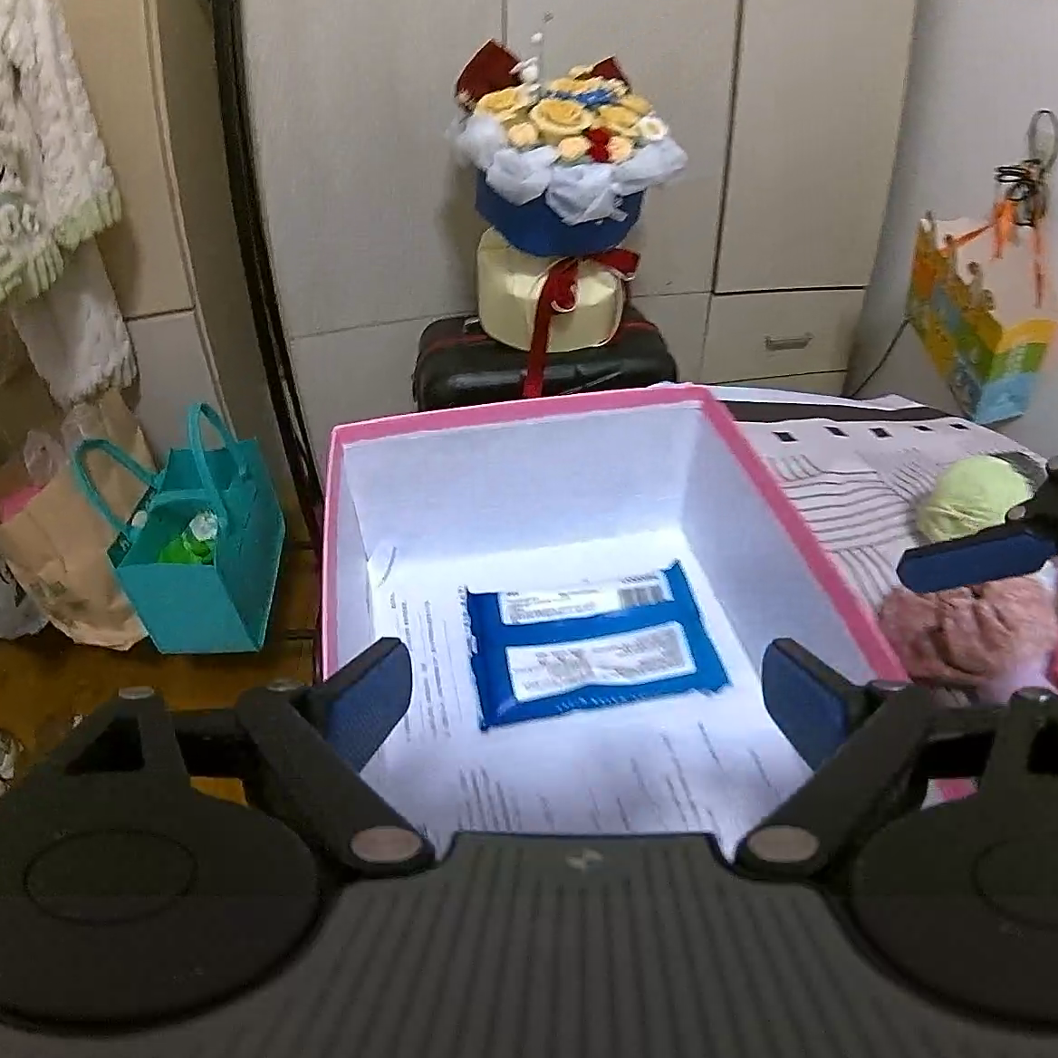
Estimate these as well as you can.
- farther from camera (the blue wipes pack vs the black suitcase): the black suitcase
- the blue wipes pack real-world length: 123 millimeters
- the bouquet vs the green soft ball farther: the bouquet
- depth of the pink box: 351 millimeters
